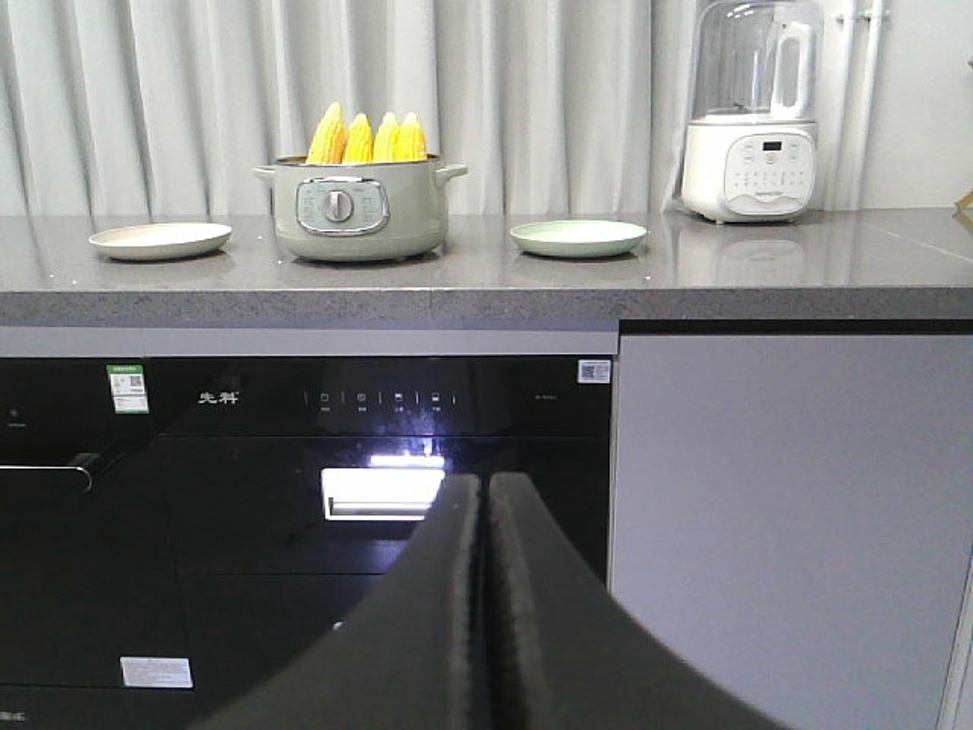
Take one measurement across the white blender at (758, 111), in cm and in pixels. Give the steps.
Real size ≈ 21.9 cm
Endpoints: (690, 109), (813, 113)
Apparent size = √((813 − 690)² + (113 − 109)²) = 123 px
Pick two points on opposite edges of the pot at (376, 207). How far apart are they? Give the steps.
Real size ≈ 23.4 cm
Endpoints: (274, 209), (446, 207)
Apparent size = √((446 − 274)² + (209 − 207)²) = 172 px
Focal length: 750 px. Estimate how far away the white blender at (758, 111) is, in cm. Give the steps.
Depth = focal length × real size / apparent size = 750 × 21.9 / 123 = 133.5 cm
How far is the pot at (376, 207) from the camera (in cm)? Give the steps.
Depth = focal length × real size / apparent size = 750 × 23.4 / 172 = 102.0 cm
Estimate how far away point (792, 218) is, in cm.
129.7
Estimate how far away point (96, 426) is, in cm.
98.9
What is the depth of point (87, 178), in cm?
155.5
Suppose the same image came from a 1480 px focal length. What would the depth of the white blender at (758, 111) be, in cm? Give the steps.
Depth = focal length × real size / apparent size = 1480 × 21.9 / 123 = 263.5 cm
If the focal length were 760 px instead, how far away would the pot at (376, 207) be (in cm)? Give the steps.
Depth = focal length × real size / apparent size = 760 × 23.4 / 172 = 103.4 cm
